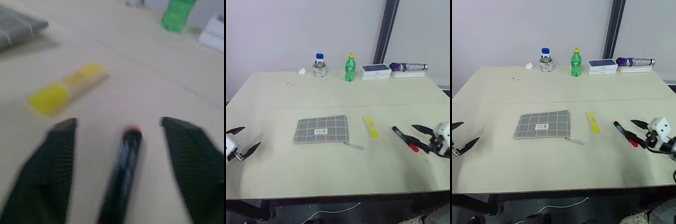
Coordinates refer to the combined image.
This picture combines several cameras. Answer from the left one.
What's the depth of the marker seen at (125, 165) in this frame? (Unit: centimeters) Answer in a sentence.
The distance from the camera to the marker seen at (125, 165) is 15.9 cm.
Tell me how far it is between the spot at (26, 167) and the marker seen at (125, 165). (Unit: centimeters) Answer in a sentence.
As the crow flies, the spot at (26, 167) to the marker seen at (125, 165) is 10.6 cm.
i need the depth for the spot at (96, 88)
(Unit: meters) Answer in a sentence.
The depth of the spot at (96, 88) is 0.235 m.
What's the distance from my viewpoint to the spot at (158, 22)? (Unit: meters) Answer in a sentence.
In camera coordinates, the spot at (158, 22) has a depth of 0.547 m.
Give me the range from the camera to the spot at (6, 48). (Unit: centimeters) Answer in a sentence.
Along the camera's viewing axis, the spot at (6, 48) is 26.5 cm out.
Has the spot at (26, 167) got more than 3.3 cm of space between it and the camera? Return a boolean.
true
